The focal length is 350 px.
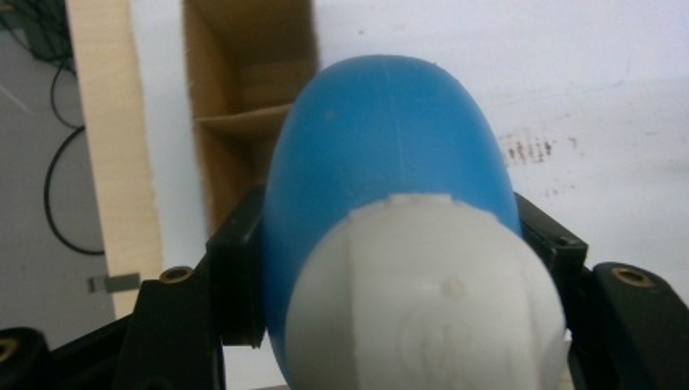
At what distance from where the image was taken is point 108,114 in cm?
44.7

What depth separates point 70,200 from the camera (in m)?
1.118

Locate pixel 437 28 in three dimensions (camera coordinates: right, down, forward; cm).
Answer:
(11.3, -20.3, 42.6)

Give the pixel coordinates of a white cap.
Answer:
[423, 299]

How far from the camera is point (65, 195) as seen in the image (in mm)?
1118

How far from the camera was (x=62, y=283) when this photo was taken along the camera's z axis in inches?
44.43

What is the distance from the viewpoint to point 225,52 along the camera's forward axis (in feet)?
1.190

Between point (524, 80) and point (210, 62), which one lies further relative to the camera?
point (524, 80)

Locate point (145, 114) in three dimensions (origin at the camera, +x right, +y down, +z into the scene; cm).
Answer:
(-24.8, -10.1, 43.7)

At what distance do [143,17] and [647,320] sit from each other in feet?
1.763

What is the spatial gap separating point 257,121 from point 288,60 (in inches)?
6.57

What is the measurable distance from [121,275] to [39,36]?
104.1 centimetres

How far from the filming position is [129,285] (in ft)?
1.455

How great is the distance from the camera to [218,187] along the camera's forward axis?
0.288 meters

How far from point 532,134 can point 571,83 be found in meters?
0.079

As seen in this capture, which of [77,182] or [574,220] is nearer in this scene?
[574,220]

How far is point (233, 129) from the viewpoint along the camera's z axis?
0.306 metres

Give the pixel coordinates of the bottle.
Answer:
(390,153)
